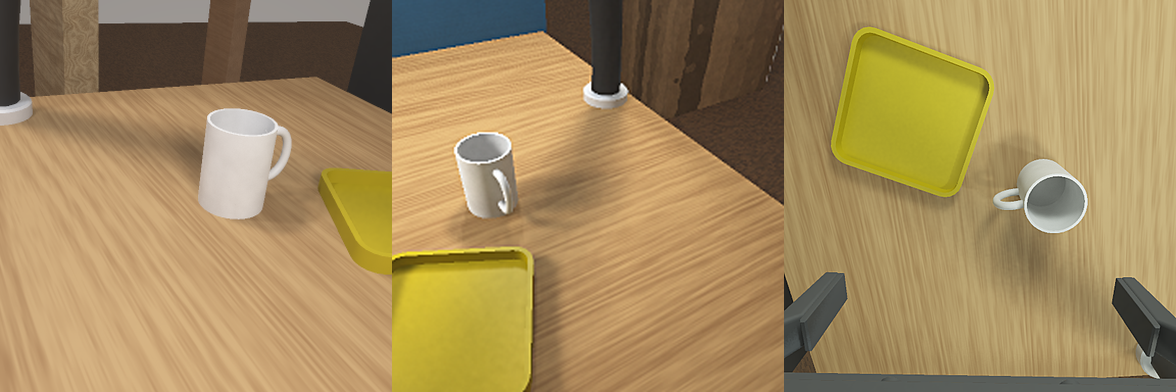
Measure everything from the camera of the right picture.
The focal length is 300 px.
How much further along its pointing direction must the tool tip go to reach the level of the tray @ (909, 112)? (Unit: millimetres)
about 336 millimetres
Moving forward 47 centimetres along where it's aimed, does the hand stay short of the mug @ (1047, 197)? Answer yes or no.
no
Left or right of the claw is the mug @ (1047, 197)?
right
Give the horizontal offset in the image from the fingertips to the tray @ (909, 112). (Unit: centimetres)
9.6 centimetres left
